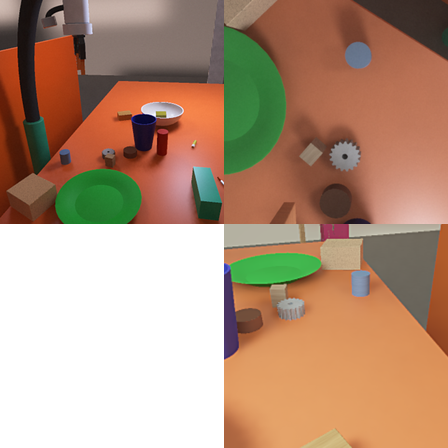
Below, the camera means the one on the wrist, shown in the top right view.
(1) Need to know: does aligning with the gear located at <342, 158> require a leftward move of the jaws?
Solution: Yes.
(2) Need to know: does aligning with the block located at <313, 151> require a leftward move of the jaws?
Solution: Yes.
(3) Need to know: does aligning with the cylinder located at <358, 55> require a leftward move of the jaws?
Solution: Yes.
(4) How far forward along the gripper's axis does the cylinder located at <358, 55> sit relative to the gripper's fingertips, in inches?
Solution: Roughly 9.9 inches.
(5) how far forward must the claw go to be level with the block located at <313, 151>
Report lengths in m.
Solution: Roughly 0.254 meters.
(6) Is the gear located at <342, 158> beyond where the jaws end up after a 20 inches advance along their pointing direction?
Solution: No.
